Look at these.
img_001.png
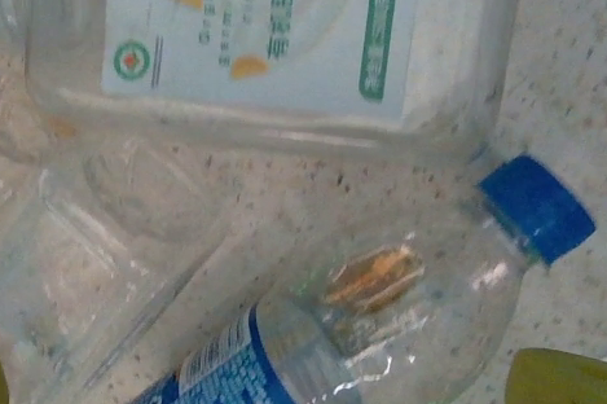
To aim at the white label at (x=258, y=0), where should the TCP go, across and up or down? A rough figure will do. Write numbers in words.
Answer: one millimetre right; fifty-seven millimetres up
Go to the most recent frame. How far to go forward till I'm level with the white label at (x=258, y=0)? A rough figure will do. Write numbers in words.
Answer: seventy-seven millimetres
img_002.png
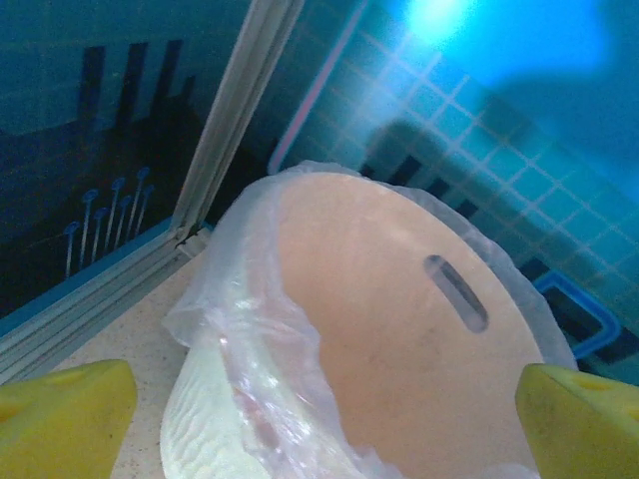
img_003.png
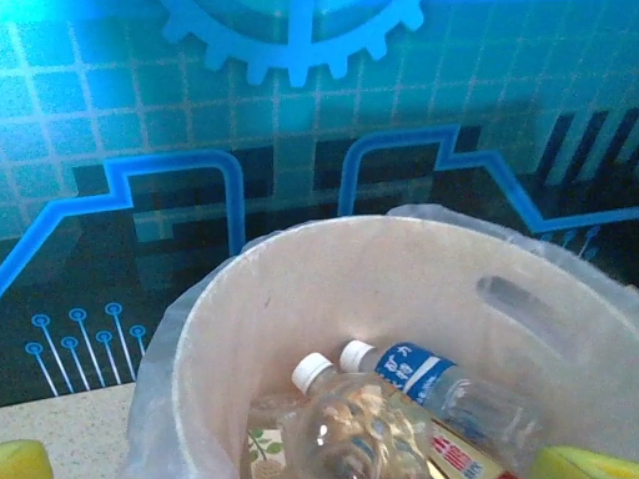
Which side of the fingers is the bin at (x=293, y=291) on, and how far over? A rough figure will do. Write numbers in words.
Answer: four millimetres right
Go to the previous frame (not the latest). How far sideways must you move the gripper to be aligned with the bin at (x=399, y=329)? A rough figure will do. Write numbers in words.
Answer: eighty-three millimetres right
